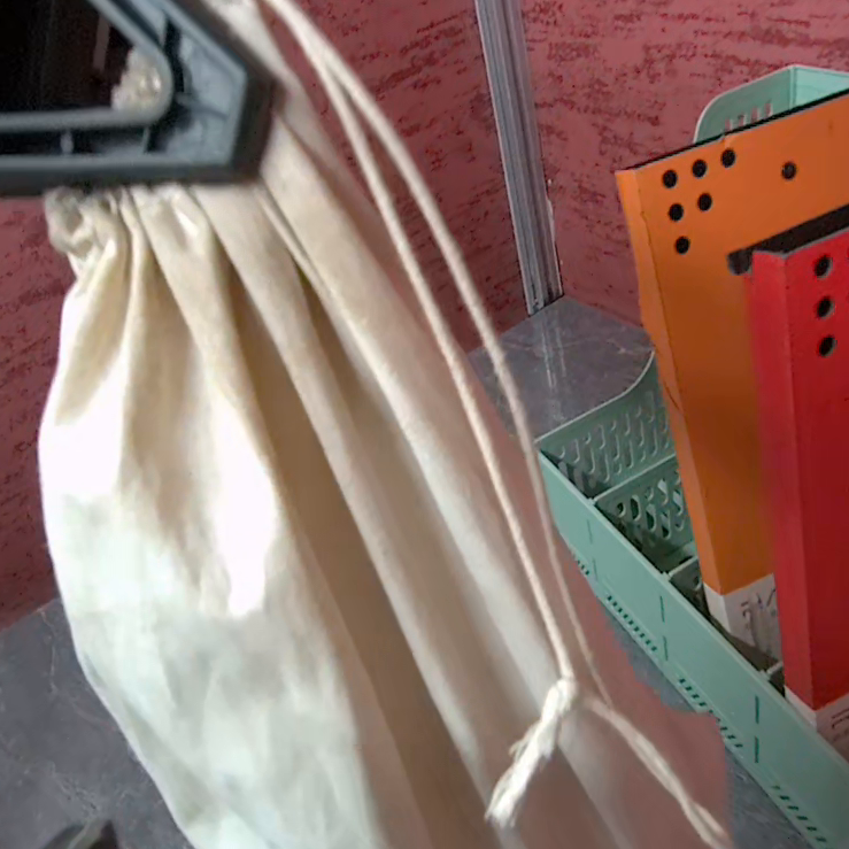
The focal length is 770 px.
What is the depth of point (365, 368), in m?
0.124
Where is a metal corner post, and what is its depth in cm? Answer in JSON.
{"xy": [542, 285], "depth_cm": 96.7}
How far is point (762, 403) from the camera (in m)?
0.308
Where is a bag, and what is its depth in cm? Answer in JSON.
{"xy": [314, 568], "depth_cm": 12.7}
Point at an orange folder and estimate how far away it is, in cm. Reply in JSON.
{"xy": [734, 190], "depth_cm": 36.7}
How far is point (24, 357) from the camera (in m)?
0.678
